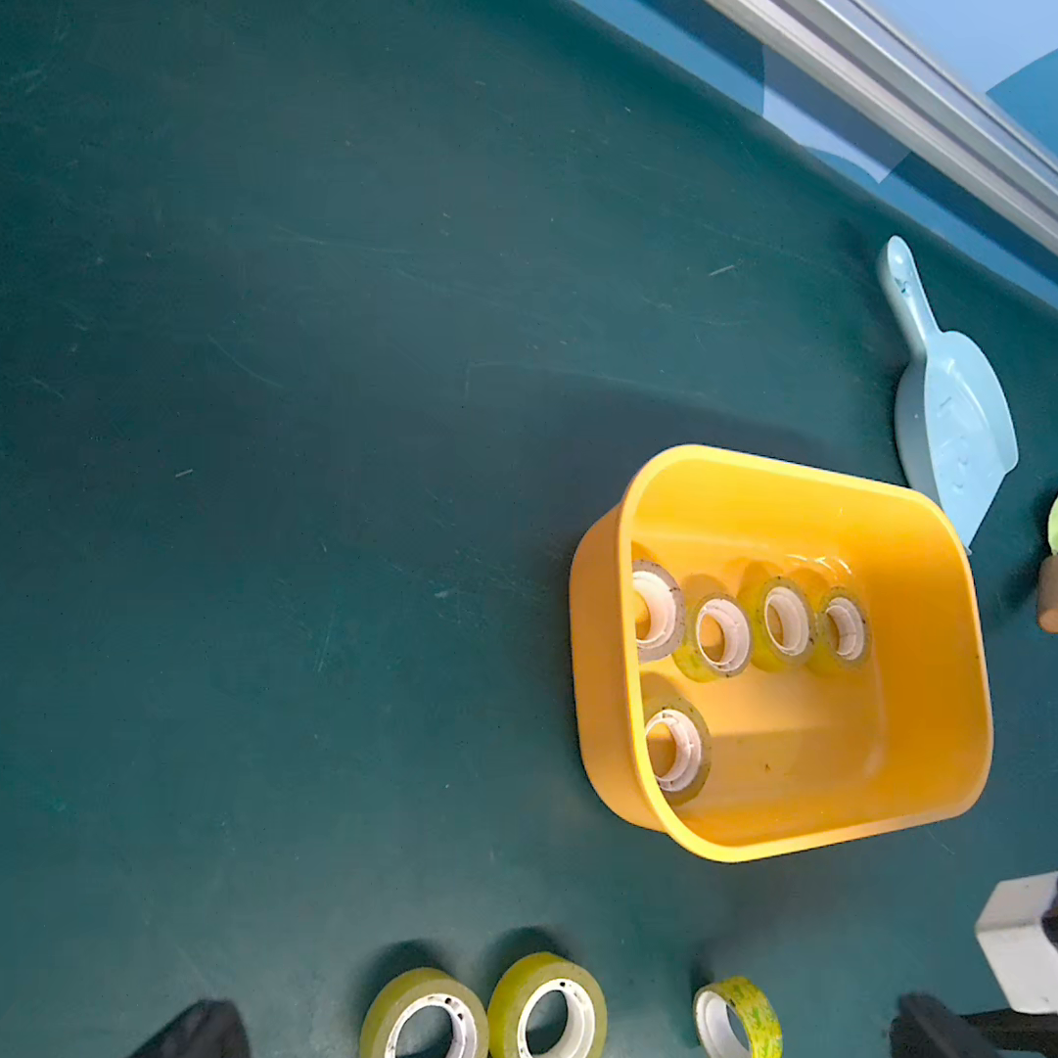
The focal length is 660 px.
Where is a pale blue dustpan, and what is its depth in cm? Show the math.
Pixel: (955, 440)
Edge pixels: (899, 238), (979, 525)
Size in the image = √((979 - 899)² + (525 - 238)²) = 298 px
Physical size ≈ 19.8 cm
Depth = focal length × physical size / size in the image = 660 × 19.8 / 298 = 43.9 cm
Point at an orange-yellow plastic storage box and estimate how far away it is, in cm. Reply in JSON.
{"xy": [851, 754], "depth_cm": 38.8}
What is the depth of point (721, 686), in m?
0.349
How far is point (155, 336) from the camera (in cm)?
24.1
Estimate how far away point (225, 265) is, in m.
0.256
